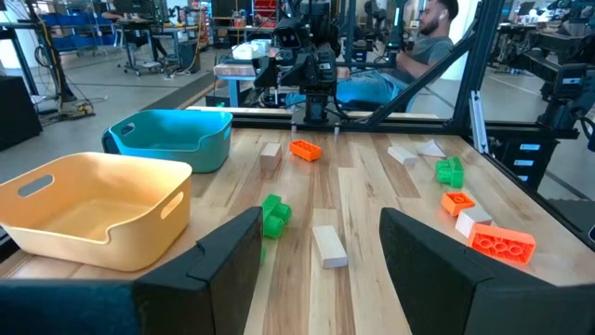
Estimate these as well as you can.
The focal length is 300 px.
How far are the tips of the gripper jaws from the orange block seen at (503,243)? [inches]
Estimated at 13.9 in.
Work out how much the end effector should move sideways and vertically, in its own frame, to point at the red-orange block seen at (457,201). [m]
It's 0.222 m right and 0.138 m down.
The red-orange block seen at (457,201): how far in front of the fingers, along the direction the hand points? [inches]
Approximately 12.0 in.
